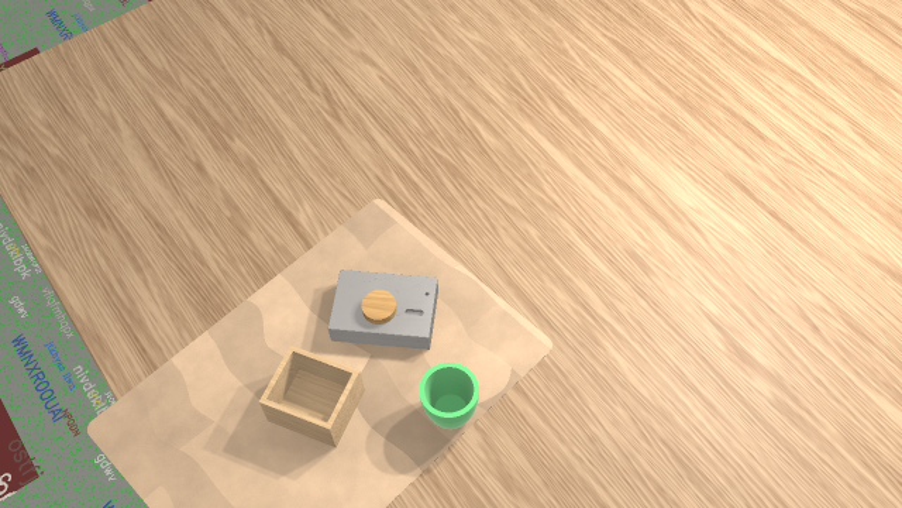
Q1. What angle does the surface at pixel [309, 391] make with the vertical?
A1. 90°.

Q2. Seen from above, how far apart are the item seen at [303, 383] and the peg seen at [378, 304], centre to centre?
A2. 10.7 centimeters.

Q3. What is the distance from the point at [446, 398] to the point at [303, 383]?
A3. 13.9 centimeters.

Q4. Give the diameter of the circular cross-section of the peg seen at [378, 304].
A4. 3.4 centimeters.

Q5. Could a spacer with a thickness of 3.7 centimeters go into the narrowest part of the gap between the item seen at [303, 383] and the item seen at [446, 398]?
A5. Yes.

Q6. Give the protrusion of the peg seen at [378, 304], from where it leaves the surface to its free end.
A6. 1.0 centimeters.

